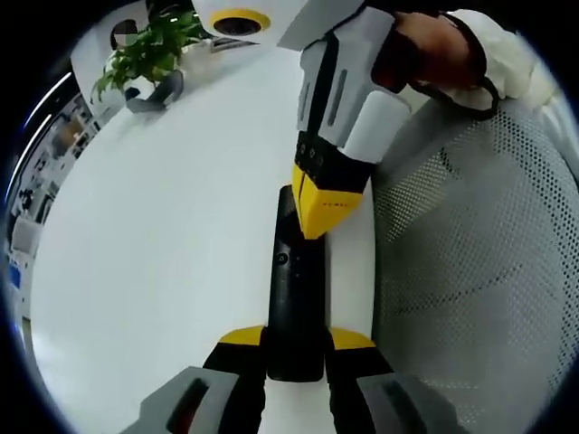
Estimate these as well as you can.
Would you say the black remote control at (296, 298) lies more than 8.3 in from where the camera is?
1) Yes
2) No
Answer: 2) No
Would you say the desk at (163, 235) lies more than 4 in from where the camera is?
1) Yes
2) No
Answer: 1) Yes
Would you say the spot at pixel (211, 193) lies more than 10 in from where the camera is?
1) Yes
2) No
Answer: 2) No
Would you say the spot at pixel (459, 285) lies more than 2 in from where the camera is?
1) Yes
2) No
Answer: 1) Yes
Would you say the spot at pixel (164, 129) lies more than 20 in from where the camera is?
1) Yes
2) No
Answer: 2) No
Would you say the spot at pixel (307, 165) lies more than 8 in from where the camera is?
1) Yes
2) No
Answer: 2) No
